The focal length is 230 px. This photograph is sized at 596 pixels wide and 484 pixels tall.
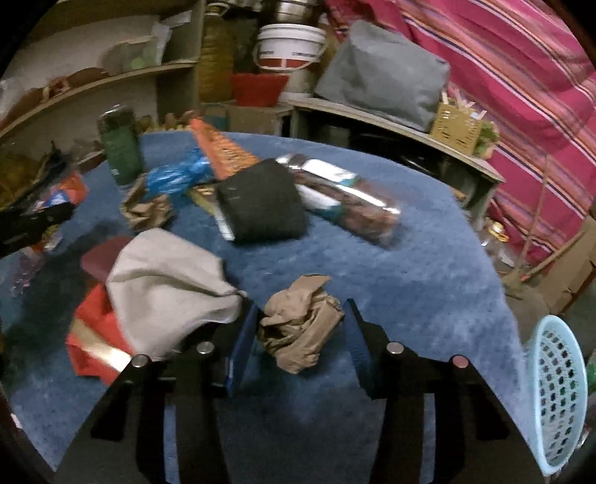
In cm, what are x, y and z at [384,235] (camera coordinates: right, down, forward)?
(8.6, -0.9, 22.0)

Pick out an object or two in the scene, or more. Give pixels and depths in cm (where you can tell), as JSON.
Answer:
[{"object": "shiny packet", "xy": [346, 197], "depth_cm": 22.5}, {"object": "light blue basket", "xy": [559, 395]}, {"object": "beige cloth", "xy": [168, 287], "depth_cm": 10.4}, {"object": "crumpled brown paper ball", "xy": [298, 328], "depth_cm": 11.0}]

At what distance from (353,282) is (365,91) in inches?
30.53

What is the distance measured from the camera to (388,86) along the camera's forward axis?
1.955ft

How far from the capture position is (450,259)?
0.227 m

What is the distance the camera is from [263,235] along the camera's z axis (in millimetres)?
207

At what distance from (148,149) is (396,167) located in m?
0.498

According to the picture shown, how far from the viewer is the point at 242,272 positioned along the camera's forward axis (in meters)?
0.189

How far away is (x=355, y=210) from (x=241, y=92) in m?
0.732

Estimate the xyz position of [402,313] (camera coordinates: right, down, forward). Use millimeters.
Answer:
(87, 57, 171)

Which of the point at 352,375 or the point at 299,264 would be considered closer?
the point at 352,375

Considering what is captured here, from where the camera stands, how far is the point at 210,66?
0.666 meters

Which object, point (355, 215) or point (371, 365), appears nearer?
point (371, 365)

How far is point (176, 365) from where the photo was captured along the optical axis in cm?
6.1

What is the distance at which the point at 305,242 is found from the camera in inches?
8.87

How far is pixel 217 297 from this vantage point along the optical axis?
111 mm

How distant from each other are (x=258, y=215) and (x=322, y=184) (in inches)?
3.21

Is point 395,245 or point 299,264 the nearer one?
point 299,264
